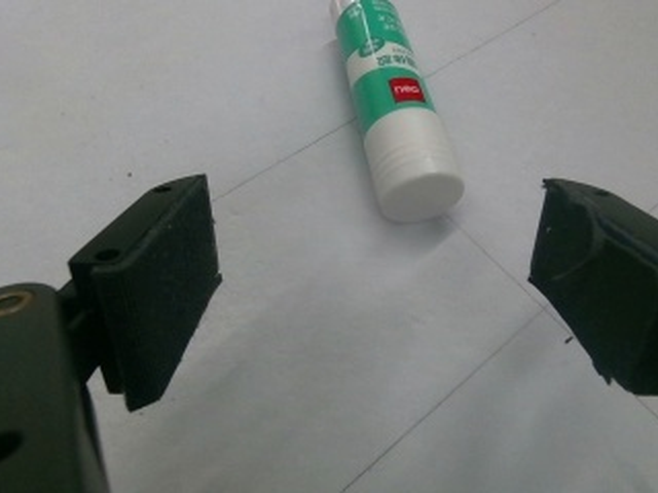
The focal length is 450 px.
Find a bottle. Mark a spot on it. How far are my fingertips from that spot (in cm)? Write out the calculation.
Where the fingertips would meet: pixel (365, 227), depth ≈ 10.8 cm
Bottle: pixel (408, 146), depth ≈ 12.8 cm
Ahead = object depth - fingertip depth = 12.8 - 10.8 = 2.0 cm
Right of the fingertips ≈ 1.3 cm
Down from the fingertips ≈ -2.4 cm
Straight-line distance = √(ahead² + right² + down²) = √(2.0² + 1.3² + (-2.4)²) = 3.4 cm
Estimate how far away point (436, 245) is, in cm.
13.9
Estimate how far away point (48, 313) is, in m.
0.065
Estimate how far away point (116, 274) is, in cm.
6.9
